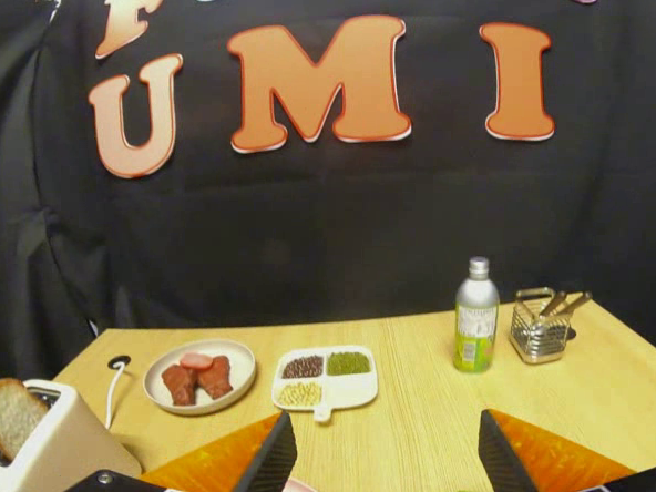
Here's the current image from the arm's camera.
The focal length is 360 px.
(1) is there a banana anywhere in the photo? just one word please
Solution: no
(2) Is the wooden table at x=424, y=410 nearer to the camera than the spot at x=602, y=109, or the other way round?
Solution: the wooden table at x=424, y=410
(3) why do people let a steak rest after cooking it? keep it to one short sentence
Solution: resting helps the meat hold on to its juices when it's cut.
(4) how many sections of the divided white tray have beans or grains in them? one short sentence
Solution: three sections of the tray are filled.
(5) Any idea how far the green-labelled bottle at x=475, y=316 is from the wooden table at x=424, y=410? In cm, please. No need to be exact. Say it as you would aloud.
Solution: sixteen centimetres
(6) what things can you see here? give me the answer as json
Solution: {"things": ["toaster", "bread", "plate of meat", "divided tray", "bottle", "wire basket", "table", "black curtain", "letters", "gripper fingers"]}
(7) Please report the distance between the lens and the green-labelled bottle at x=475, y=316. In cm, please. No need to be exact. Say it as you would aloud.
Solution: forty-four centimetres
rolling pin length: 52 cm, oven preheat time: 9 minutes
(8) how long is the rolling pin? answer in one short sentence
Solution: the rolling pin is 52 cm long.
